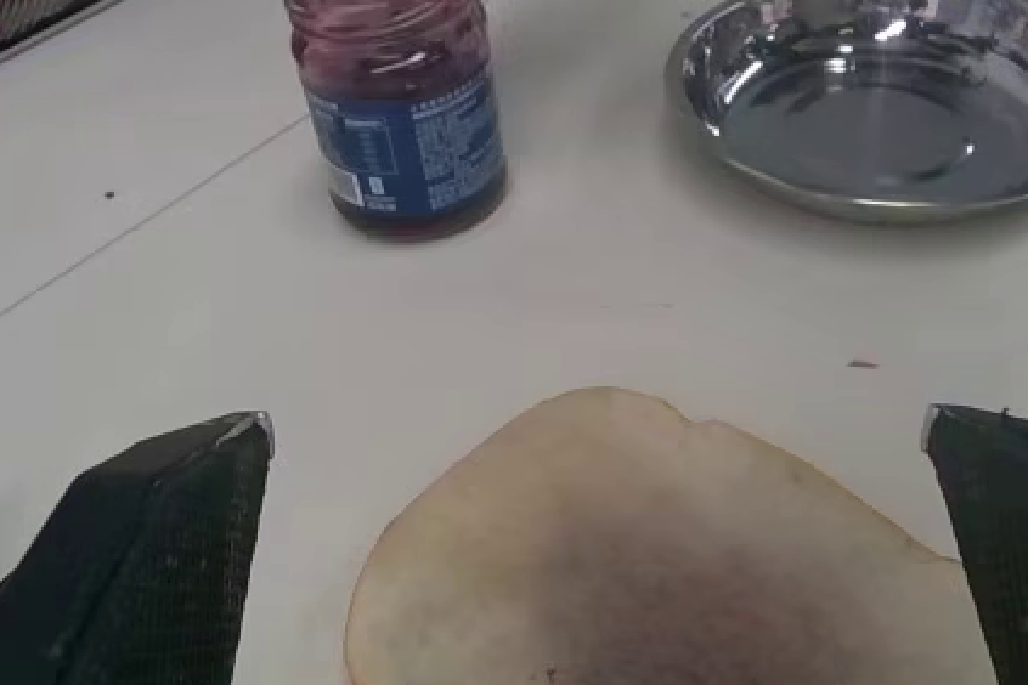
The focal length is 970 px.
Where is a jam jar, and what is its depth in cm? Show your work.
Location: (394, 59)
Opposite edges: (306, 95), (489, 68)
Apparent span = √((489 − 306)² + (95 − 68)²) = 185 px
Actual span ≈ 5.3 cm
Depth = focal length × actual span ÷ apparent span = 970 × 5.3 ÷ 185 = 27.8 cm
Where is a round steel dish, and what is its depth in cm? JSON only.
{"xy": [871, 95], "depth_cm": 32.8}
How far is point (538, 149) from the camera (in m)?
0.336
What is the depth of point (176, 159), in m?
0.357
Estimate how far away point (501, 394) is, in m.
0.257
